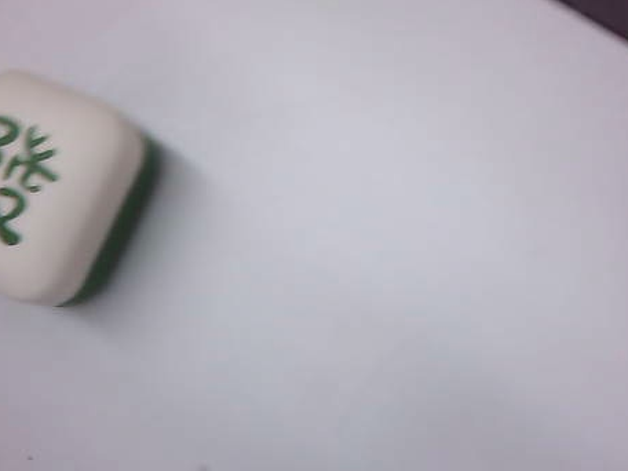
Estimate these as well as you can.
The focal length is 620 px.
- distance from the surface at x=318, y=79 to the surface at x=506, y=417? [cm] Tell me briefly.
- About 21.0 centimetres, straight-line.
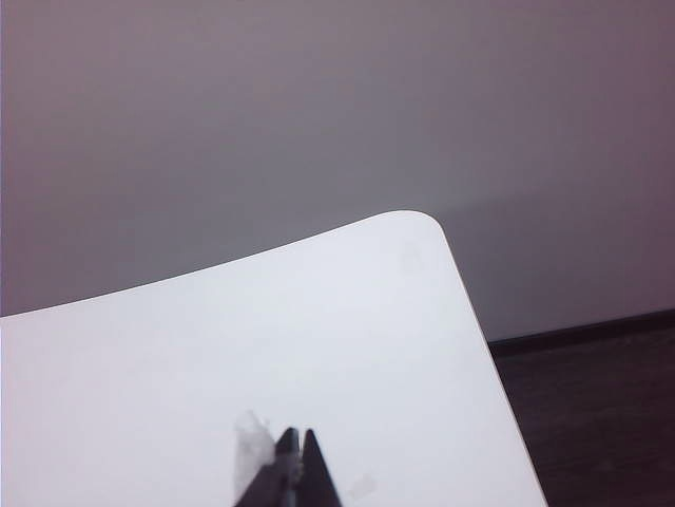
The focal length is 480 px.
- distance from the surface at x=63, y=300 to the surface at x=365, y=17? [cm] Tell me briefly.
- About 81.7 centimetres, straight-line.
